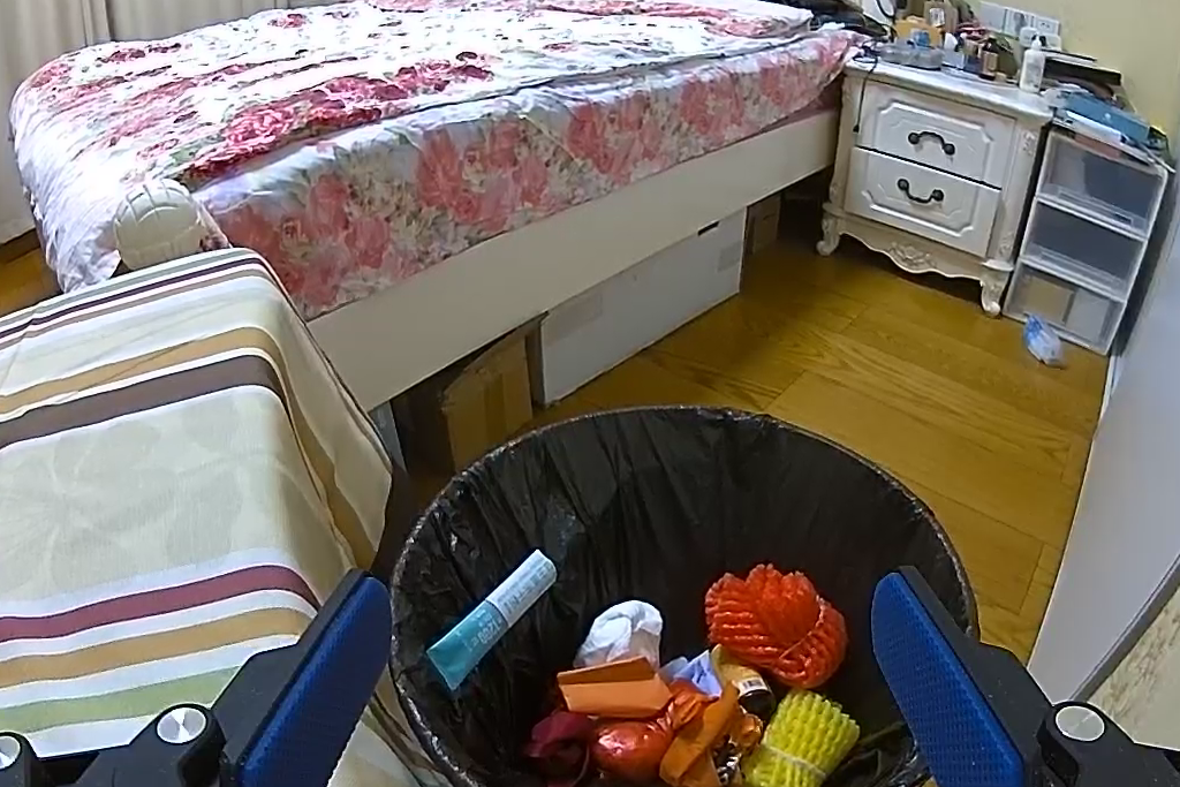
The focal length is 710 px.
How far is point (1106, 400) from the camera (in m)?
1.395
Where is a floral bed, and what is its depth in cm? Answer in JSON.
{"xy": [425, 110], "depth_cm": 84.6}
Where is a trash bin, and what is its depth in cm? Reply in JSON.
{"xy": [862, 481], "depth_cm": 38.3}
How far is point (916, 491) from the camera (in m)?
1.179
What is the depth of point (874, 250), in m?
1.969
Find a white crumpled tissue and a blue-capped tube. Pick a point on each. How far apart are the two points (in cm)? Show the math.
White crumpled tissue: at (619, 634), depth ~ 38.1 cm
Blue-capped tube: at (493, 625), depth ~ 33.2 cm
Difference in the image plane ~ 6.4 cm
Depth difference = 38.1 - 33.2 = 4.9 cm
Straight-line distance = sqrt(difference in the image plane**2 + depth difference**2) = sqrt(6.4**2 + 4.9**2) = 8.1 cm
